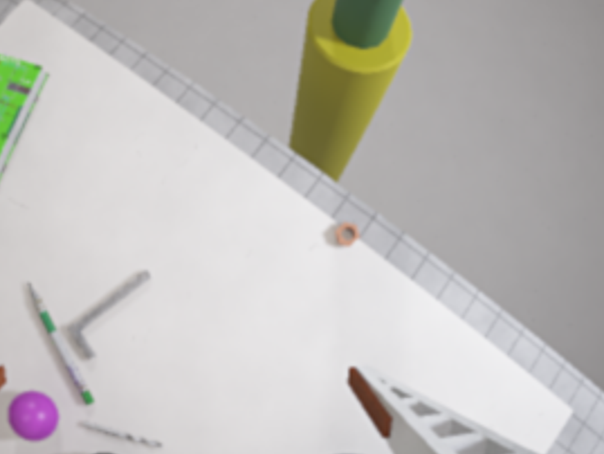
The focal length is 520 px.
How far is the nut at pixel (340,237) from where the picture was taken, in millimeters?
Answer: 386 millimeters or so.
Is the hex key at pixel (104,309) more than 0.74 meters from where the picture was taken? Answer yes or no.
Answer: no
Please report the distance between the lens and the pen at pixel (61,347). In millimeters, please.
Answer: Approximately 356 millimeters.
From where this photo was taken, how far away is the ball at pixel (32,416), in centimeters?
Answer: Somewhere near 31.6 centimeters.
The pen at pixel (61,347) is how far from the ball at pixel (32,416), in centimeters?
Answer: Looks like 6.1 centimeters.
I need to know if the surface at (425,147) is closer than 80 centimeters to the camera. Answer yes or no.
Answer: no
